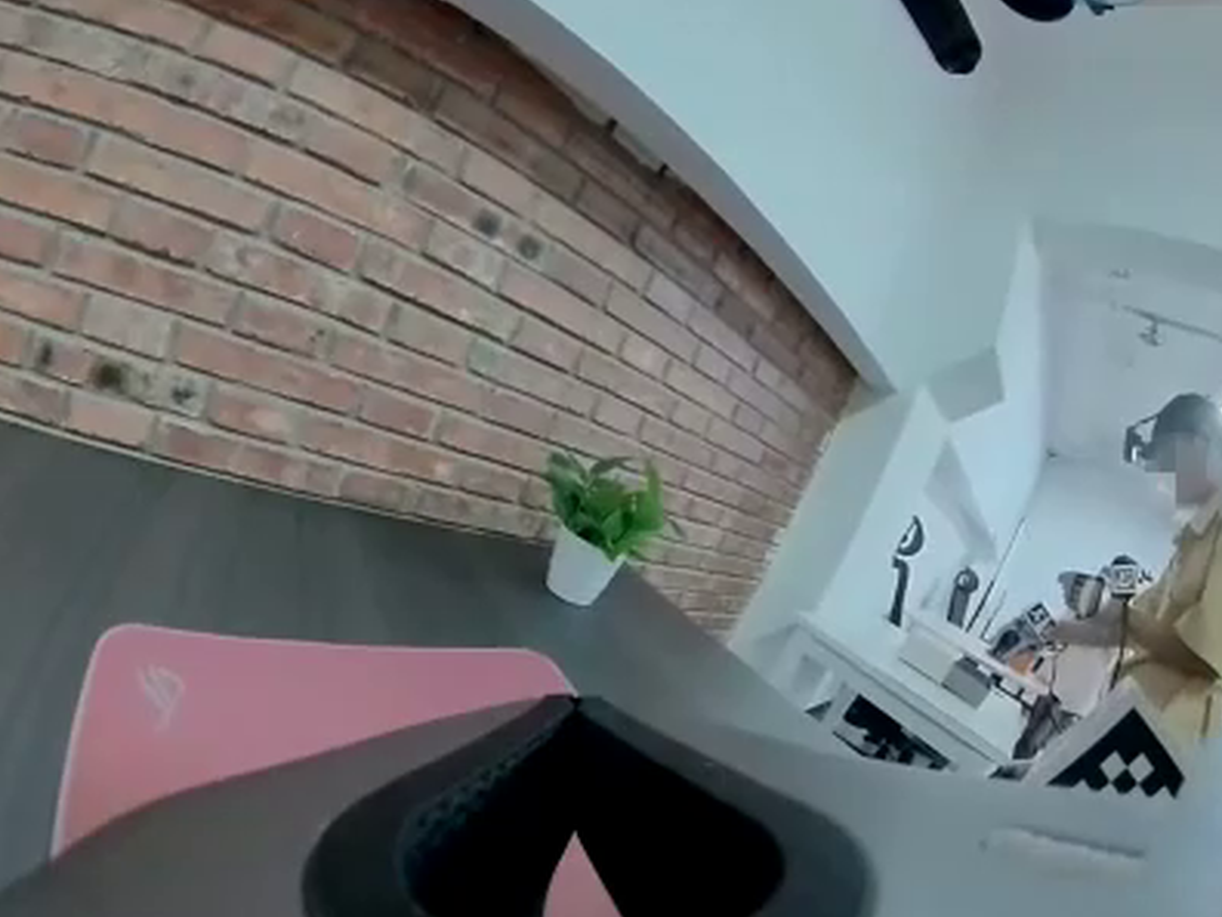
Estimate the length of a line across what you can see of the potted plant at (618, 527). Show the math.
Actual size ≈ 14.5 cm
Edge pixels: (556, 527), (661, 527)
Apparent size = 661 - 556 = 105 px
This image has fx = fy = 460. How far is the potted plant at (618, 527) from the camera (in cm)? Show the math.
Distance from the camera = focal length × actual size / apparent size = 460 × 14.5 / 105 = 63.5 cm
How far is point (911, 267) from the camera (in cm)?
93.6
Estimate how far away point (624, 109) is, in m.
0.54
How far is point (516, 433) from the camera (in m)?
0.73
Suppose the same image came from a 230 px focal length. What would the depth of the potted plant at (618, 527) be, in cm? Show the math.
Distance from the camera = focal length × actual size / apparent size = 230 × 14.5 / 105 = 31.8 cm
